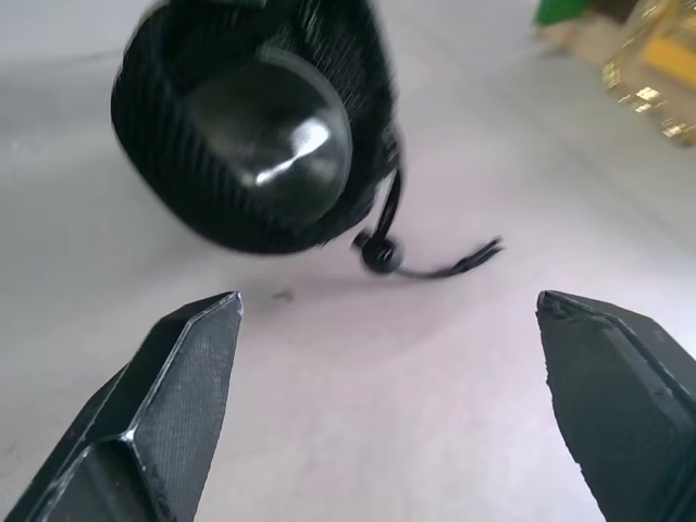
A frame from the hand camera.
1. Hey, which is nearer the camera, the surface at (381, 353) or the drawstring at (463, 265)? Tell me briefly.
That would be the surface at (381, 353).
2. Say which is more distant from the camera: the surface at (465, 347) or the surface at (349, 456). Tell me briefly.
The surface at (465, 347), I'd say.
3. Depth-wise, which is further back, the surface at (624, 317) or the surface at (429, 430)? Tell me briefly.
The surface at (429, 430) sits farther back.
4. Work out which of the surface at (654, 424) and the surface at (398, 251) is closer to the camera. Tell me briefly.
The surface at (654, 424) sits closer.
